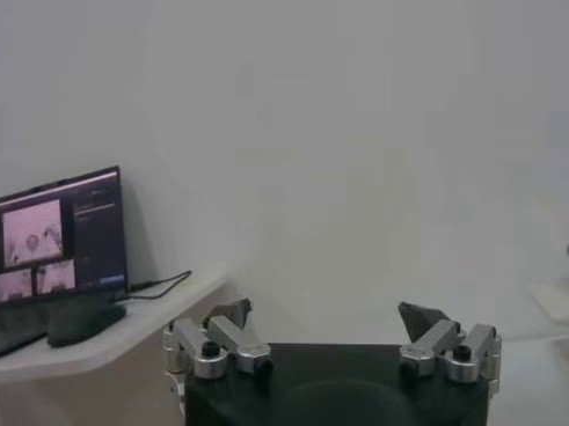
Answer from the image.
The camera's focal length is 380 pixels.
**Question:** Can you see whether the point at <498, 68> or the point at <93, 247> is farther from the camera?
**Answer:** The point at <93, 247> is further.

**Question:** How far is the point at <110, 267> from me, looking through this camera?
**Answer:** Approximately 0.773 meters.

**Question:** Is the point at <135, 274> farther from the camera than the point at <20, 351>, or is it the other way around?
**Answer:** The point at <135, 274> is farther.

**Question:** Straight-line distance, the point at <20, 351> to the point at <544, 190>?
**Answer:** Roughly 0.814 meters.

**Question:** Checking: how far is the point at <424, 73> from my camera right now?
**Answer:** It's 0.642 meters away.

